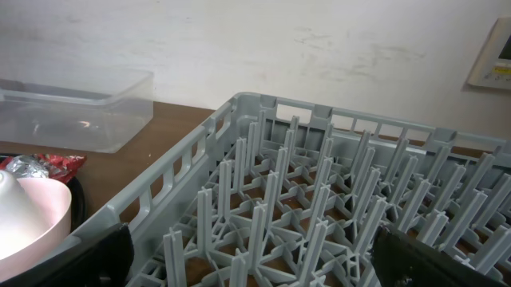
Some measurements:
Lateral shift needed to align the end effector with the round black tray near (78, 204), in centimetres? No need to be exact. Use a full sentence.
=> Seen from the wrist camera, the round black tray near (78, 204) is offset from the fingertips by 21 cm left.
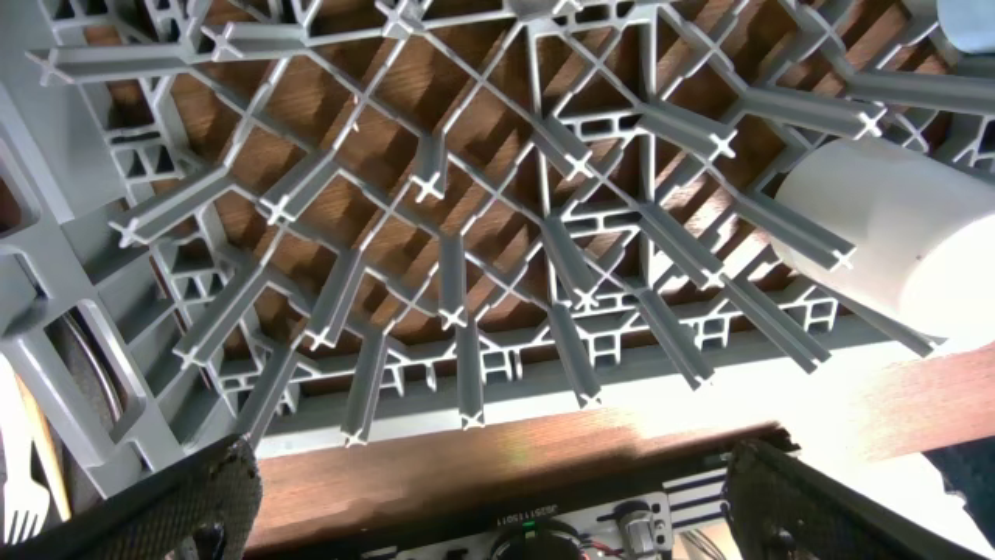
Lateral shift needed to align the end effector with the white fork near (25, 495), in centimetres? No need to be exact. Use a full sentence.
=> Seen from the wrist camera, the white fork near (25, 495) is offset from the fingertips by 31 cm left.
